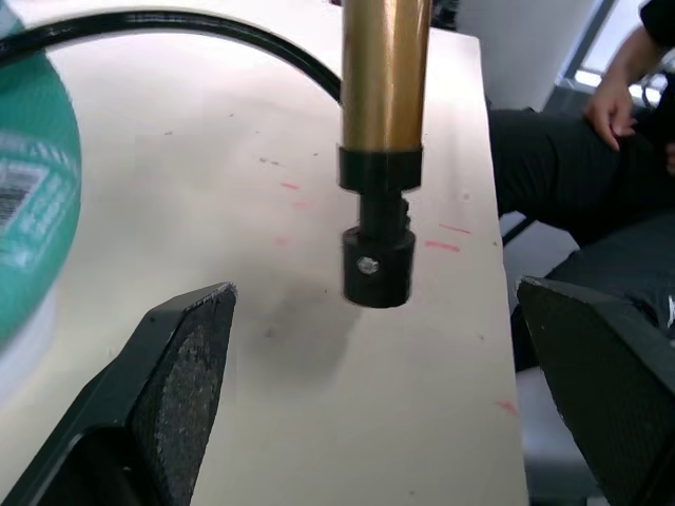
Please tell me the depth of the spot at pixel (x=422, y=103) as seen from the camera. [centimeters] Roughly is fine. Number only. 13
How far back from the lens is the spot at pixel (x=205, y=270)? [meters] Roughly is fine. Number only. 0.18
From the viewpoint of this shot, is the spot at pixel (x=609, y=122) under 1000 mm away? yes
